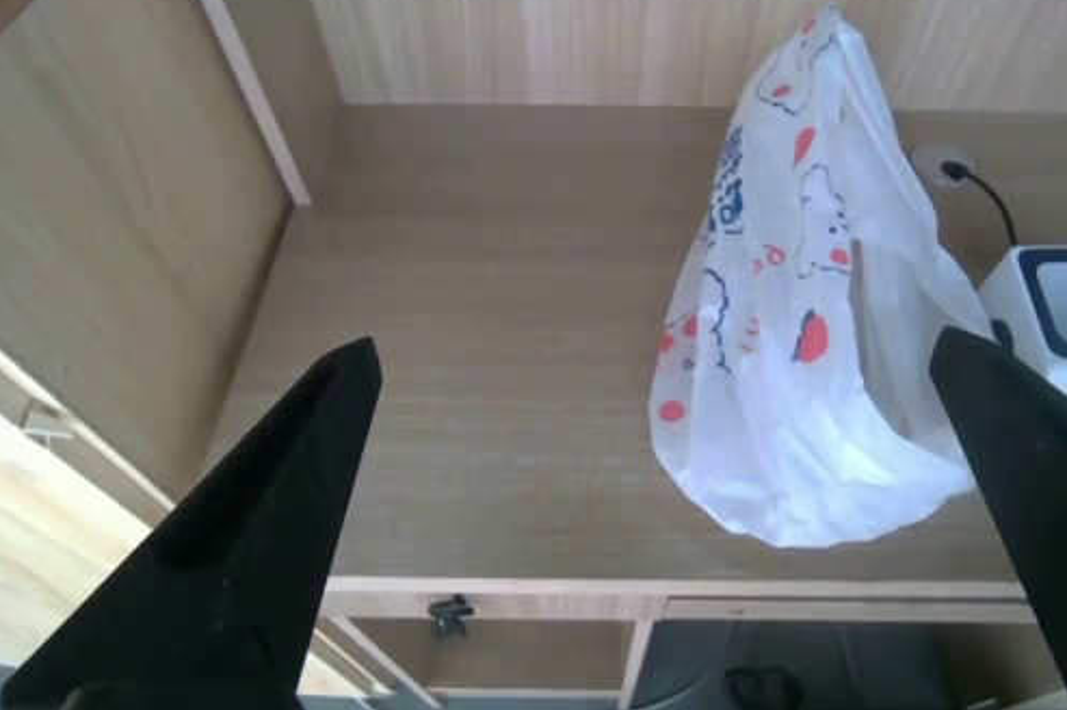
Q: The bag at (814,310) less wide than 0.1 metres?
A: nope
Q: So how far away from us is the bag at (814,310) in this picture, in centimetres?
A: roughly 38.8 centimetres
